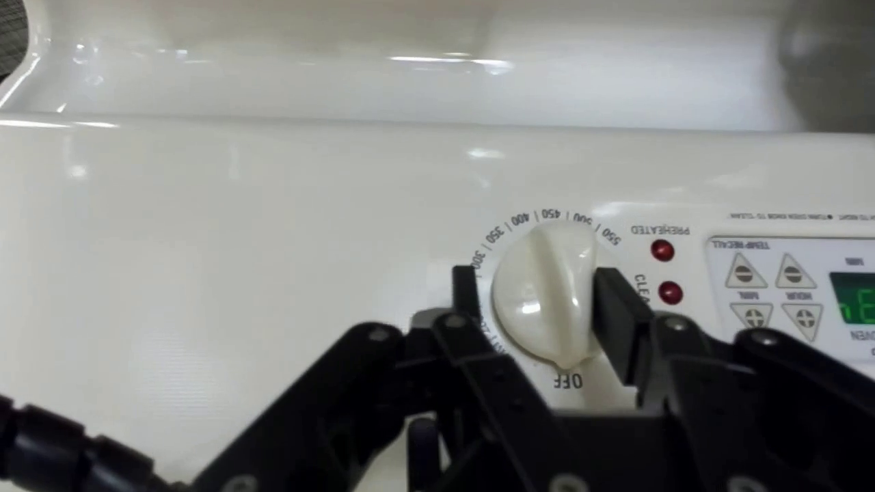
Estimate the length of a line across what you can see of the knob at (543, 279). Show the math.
Real span: about 5.3 cm
Edge pixels: (542, 224), (546, 359)
Span in pixels = sqrt((546 - 542)^2 + (359 - 224)^2) = 135 px
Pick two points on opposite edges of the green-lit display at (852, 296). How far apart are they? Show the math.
Real span: about 2.1 cm
Edge pixels: (852, 272), (852, 323)
Span in pixels = 323 - 272 = 51 px
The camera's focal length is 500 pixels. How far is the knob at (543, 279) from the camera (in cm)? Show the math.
Distance from the camera = focal length * real span / span in pixels = 500 * 5.3 / 135 = 19.6 cm
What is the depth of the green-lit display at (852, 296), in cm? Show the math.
Distance from the camera = focal length * real span / span in pixels = 500 * 2.1 / 51 = 20.6 cm
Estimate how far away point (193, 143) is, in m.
0.216
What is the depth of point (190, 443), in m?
0.170
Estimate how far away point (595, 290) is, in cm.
16.5
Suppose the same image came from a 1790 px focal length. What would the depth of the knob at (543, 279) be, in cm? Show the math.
Distance from the camera = focal length * real span / span in pixels = 1790 * 5.3 / 135 = 70.3 cm
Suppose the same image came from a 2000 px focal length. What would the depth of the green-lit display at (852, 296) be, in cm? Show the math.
Distance from the camera = focal length * real span / span in pixels = 2000 * 2.1 / 51 = 82.4 cm
